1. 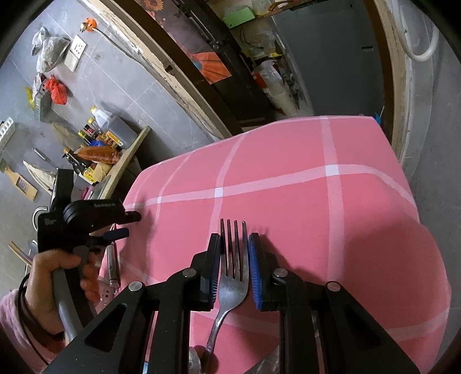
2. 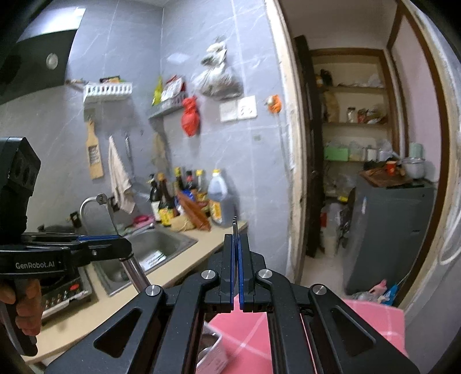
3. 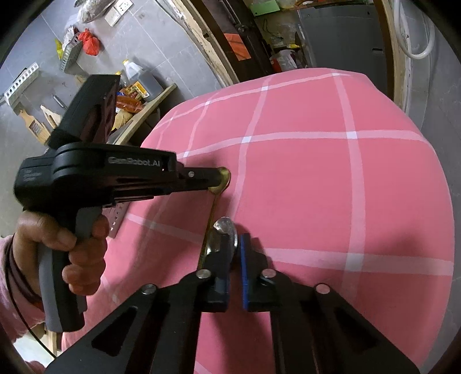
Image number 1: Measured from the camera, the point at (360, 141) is 115 mm away.
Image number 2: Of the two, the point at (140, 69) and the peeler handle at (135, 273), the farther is the point at (140, 69).
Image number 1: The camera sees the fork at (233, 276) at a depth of 113 mm.
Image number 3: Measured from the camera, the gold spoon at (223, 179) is 163 mm away.
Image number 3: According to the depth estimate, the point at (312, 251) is 92 mm from the camera.
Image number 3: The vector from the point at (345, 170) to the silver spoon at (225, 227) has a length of 96 mm.
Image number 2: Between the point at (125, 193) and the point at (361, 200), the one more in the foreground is the point at (125, 193).
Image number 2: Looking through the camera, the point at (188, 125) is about 757 mm away.
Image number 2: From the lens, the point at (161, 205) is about 816 mm away.
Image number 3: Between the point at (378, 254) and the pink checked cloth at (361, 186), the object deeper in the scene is the pink checked cloth at (361, 186).
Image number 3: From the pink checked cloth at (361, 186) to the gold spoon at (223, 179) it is 115 mm.
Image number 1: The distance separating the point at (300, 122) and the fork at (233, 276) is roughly 162 mm.
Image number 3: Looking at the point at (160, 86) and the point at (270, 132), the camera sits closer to the point at (270, 132).
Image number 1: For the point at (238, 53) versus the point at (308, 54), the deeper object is the point at (238, 53).
